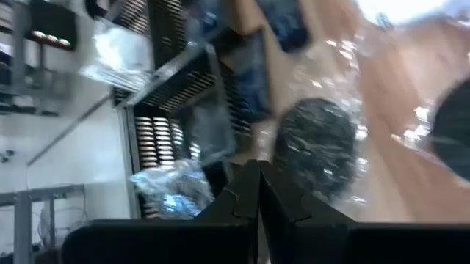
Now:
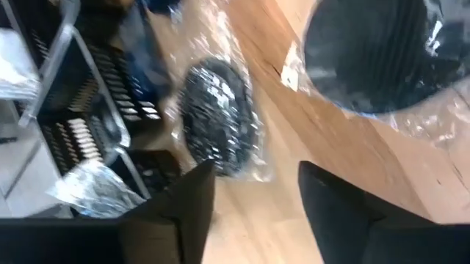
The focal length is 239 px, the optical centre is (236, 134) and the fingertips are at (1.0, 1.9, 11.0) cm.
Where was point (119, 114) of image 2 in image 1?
[229, 126]
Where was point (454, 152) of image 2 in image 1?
out of view
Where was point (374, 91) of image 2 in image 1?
out of view
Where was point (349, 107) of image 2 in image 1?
[468, 178]
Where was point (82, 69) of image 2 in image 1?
[192, 78]
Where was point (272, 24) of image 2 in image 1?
[397, 87]
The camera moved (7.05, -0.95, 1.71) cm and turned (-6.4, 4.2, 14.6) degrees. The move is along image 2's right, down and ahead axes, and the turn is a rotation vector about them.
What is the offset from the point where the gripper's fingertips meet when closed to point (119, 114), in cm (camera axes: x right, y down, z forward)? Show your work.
Match in image 1: (229, 126)
Lens distortion: small
Without the rotation = (229, 126) rotated by (6.4, -4.2, -14.6) degrees = (206, 104)
Shift in x = 206 - 119 = 87 px
Pixels from centre = 206 - 236 = -30 px
Depth = (focal length * move right - pixels from centre * move ahead) / shift = (239 * 7.05 - (-30) * 1.71) / 87 = (1684.95 - (-51.3)) / 87 = 1736.25 / 87 = 20.0 cm
Right of the camera ~ -9.9 cm
Down from the camera ~ -1.7 cm
Offset = (right, down, depth) - fingertips = (-9.9, -1.7, 20.0) - (1.0, 1.9, 11.0) = (-10.9, -3.6, 9.0) cm
If I closed now, would that point be between the fingertips? no
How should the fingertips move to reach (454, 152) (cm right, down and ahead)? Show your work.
Match in image 1: out of view, so can't triangulate
Depth by eye ~ 13.0 cm
Right of the camera ~ 12.1 cm
Down from the camera ~ 1.0 cm
Offset = (right, down, depth) - fingertips = (12.1, 1.0, 13.0) - (1.0, 1.9, 11.0) = (11.1, -0.9, 2.0) cm
If I closed now, would that point be between the fingertips? no
